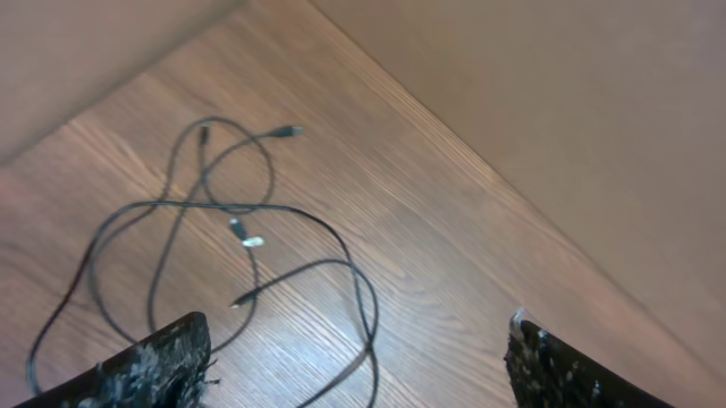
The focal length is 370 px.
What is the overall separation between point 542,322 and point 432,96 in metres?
0.41

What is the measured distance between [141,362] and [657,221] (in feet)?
2.16

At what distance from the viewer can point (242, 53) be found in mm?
568

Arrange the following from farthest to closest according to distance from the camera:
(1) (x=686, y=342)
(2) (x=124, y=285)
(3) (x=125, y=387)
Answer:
1. (1) (x=686, y=342)
2. (2) (x=124, y=285)
3. (3) (x=125, y=387)

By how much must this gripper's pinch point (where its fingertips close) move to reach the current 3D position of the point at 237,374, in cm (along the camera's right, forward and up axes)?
(-15.4, 35.3, -17.4)

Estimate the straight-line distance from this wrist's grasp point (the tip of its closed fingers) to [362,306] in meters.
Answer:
0.43

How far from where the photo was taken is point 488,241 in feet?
2.00

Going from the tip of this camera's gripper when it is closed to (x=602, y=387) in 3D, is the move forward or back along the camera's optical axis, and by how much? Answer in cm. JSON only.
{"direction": "back", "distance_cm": 3.4}

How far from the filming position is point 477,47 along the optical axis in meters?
0.51

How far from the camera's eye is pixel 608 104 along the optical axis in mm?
454

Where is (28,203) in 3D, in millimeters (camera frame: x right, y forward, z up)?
(-396, 431, 1)

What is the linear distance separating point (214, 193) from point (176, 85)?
170mm

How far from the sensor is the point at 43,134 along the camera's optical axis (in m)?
0.46

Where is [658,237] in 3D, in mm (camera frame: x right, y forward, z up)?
(442, 547, -49)

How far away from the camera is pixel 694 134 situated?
41.8 cm

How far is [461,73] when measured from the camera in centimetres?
55.4

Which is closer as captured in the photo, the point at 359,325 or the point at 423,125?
the point at 359,325

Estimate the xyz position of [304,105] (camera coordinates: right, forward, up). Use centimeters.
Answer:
(-9.3, 57.6, 15.4)

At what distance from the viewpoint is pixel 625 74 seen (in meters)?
0.42

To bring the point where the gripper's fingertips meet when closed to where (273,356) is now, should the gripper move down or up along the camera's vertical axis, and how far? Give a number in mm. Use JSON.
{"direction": "down", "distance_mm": 159}

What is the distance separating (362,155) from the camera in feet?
1.91

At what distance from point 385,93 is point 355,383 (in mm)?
452

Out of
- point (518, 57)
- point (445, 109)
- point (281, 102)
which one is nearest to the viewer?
point (518, 57)

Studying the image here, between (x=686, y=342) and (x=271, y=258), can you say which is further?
(x=686, y=342)

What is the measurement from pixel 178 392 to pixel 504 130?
23.09 inches

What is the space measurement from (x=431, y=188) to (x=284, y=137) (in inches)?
9.74

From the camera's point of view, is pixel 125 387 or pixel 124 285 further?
pixel 124 285
